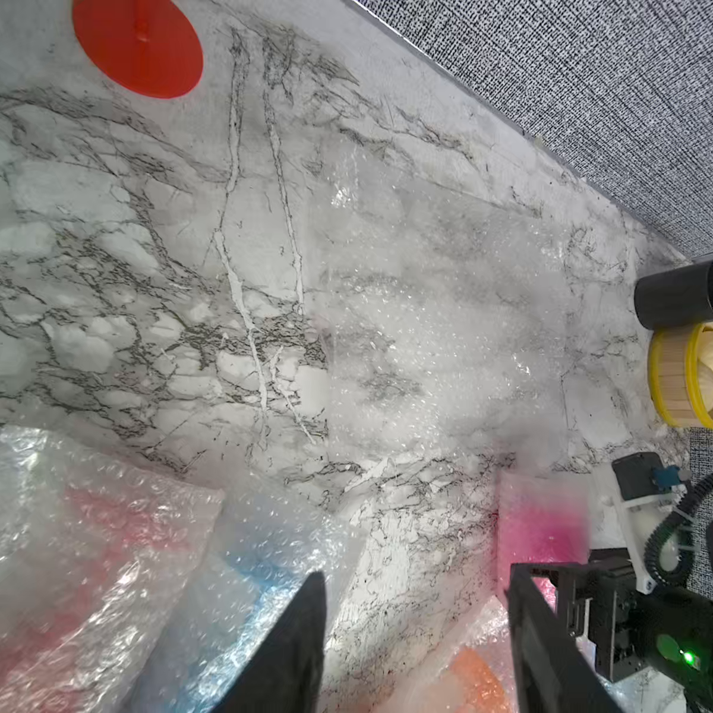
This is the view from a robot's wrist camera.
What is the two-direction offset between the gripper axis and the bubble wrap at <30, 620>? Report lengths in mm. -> 170 left / 88 down
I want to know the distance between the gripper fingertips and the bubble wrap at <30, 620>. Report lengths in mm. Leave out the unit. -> 197
